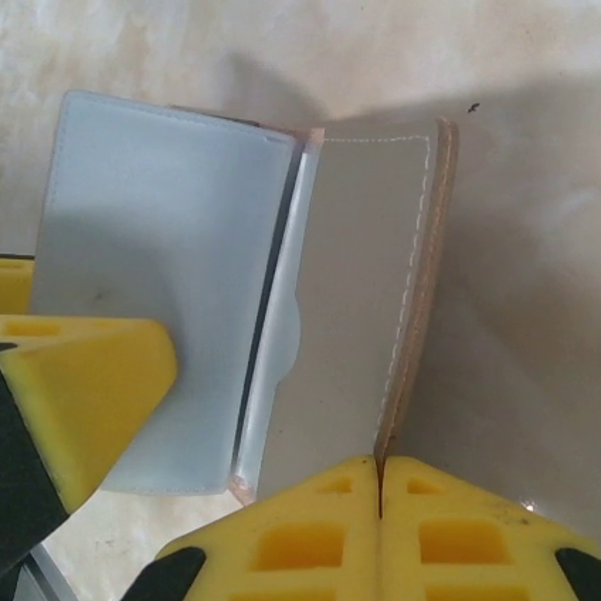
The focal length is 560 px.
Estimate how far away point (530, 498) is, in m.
0.110
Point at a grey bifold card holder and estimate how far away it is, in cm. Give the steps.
Location: (281, 248)
Edge pixels: (222, 489), (251, 123)
Size in the image = sqrt((251 - 222)^2 + (489 - 123)^2) = 367 px
Actual size: about 9.2 cm
Depth = focal length * actual size / size in the image = 560 * 9.2 / 367 = 14.0 cm
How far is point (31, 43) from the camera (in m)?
0.278
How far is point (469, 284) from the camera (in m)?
0.121
